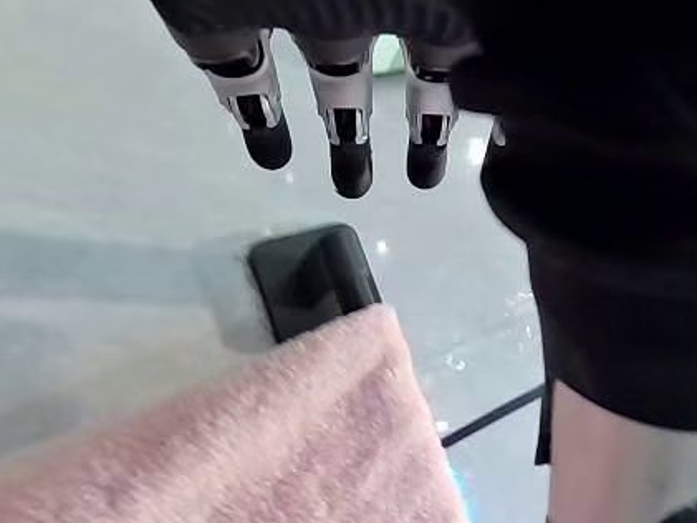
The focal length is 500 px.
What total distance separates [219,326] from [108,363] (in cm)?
4.6

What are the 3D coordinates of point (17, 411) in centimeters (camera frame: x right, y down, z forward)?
(-12.9, 5.9, 21.5)

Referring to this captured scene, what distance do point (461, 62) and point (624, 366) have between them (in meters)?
0.044

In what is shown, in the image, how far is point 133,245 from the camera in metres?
0.245

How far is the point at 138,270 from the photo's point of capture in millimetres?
242

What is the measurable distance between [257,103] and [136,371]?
5.42 inches

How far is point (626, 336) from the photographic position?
59mm

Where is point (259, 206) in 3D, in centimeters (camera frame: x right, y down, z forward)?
(-4.6, -2.9, 26.9)

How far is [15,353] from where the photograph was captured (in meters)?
0.221

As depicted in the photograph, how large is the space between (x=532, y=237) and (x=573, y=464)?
3.8 centimetres

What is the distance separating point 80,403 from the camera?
221 mm

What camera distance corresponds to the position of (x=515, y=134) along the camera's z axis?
5.9cm

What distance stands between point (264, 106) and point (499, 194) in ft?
0.359

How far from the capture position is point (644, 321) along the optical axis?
0.187 ft

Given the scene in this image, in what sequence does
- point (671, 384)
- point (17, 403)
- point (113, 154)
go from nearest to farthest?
1. point (671, 384)
2. point (17, 403)
3. point (113, 154)

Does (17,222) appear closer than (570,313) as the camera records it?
No

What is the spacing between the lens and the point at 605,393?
0.211ft

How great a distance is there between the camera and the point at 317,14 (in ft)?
0.266

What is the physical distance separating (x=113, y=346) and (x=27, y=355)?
0.030m

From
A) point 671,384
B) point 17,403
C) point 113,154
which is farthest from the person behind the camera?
point 113,154

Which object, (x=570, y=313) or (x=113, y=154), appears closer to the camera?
(x=570, y=313)

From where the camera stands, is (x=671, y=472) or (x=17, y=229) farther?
(x=17, y=229)

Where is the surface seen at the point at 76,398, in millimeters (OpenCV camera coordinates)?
(-110, 56, 222)
